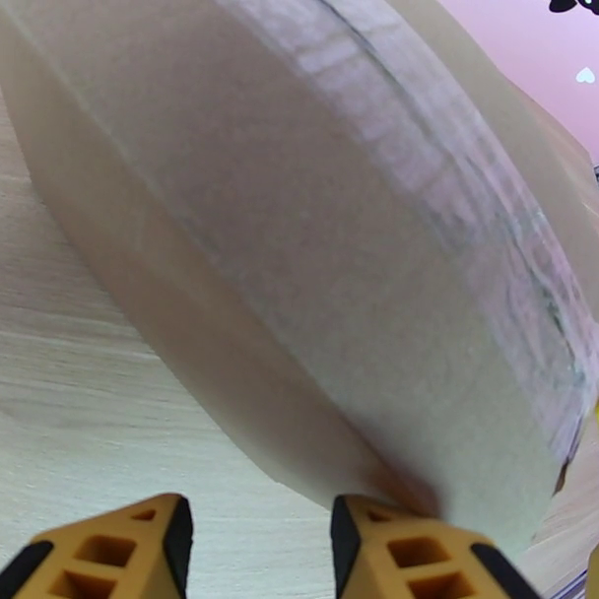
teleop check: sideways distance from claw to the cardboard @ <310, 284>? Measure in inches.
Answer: right by 0.2 inches
